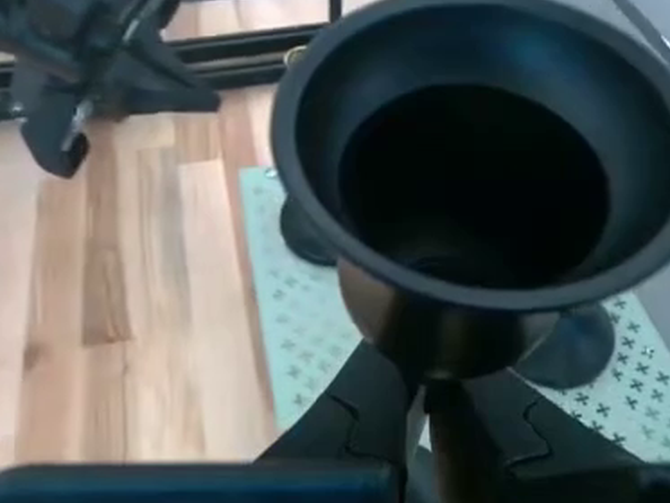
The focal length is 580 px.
| range to the surface at 115,315 | 19.1 inches |
| cup (x, y) | 493,155 |
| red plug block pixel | not in the image |
| estimated depth of the surface at 112,123 | 24.2 inches |
